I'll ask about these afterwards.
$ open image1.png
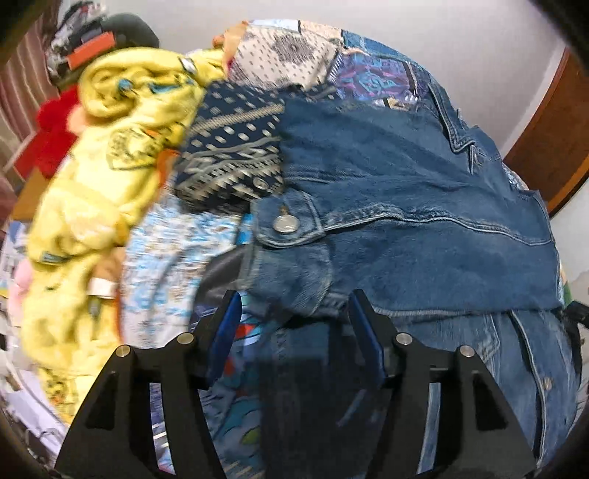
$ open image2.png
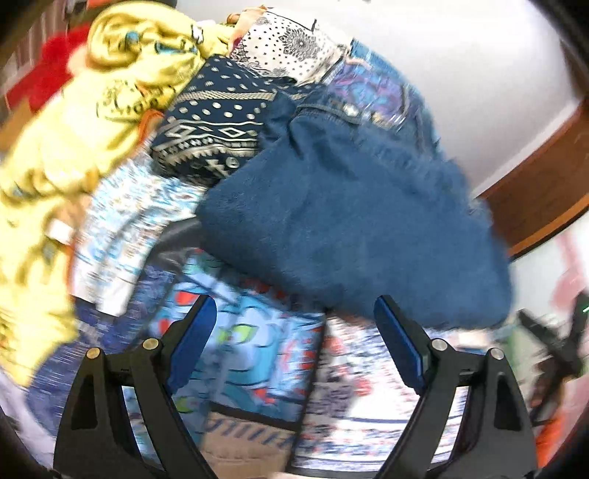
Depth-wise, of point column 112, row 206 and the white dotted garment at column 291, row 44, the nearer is point column 112, row 206.
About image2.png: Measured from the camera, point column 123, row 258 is 6.1 inches away.
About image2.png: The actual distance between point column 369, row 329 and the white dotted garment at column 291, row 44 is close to 21.0 inches.
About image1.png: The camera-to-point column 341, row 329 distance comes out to 5.2 inches.
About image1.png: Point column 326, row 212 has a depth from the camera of 6.2 inches.
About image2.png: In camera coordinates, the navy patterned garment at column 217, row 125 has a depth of 8.0 inches.
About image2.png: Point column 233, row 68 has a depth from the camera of 9.9 inches.
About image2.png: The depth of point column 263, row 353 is 5.6 inches.
